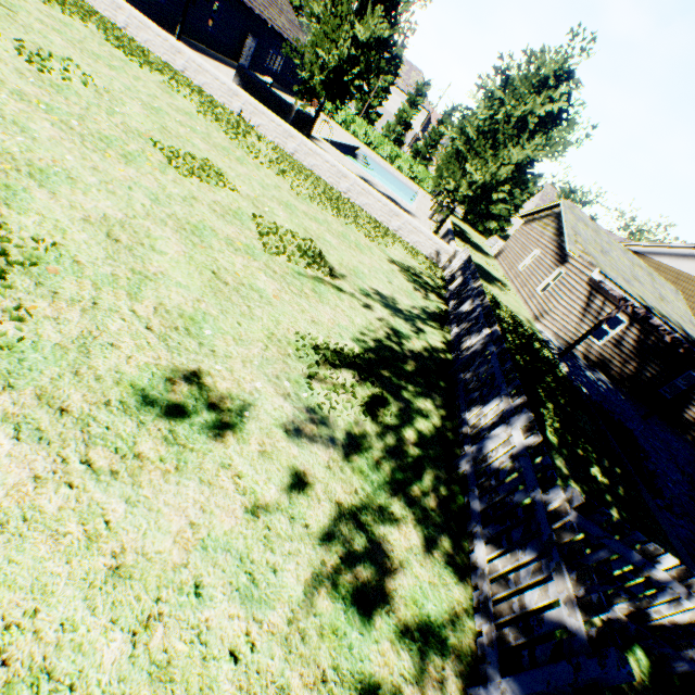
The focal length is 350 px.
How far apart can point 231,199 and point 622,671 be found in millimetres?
8379

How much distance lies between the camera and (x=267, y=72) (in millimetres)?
31344

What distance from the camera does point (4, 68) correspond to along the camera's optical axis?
5.93 m

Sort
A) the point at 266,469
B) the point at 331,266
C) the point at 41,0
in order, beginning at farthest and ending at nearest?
the point at 41,0 > the point at 331,266 > the point at 266,469

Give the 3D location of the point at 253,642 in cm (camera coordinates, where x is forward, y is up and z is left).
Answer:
(227, -193, 61)

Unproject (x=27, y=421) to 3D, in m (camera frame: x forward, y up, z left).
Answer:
(2.46, -0.53, 2.26)

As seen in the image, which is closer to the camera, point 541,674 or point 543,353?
point 541,674

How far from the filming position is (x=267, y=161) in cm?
1120

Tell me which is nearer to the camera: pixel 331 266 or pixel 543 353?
pixel 331 266

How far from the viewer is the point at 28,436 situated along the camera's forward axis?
240 cm

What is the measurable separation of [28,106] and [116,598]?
7274 millimetres

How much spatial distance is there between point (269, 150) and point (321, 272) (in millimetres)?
7940

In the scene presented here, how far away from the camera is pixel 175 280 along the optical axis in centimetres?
444

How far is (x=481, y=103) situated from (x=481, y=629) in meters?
16.3

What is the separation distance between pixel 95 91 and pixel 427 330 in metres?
8.88

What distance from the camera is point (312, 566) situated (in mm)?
2832

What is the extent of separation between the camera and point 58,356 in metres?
2.90

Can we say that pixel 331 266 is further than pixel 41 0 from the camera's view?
No

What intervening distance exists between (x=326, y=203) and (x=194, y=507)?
35.0ft

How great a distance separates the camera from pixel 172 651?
2037 mm

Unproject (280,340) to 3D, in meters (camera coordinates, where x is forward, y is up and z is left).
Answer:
(4.77, 0.10, 0.92)

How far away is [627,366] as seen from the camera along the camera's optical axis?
1744 cm

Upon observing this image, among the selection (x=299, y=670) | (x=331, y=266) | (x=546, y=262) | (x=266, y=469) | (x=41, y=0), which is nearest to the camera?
(x=299, y=670)
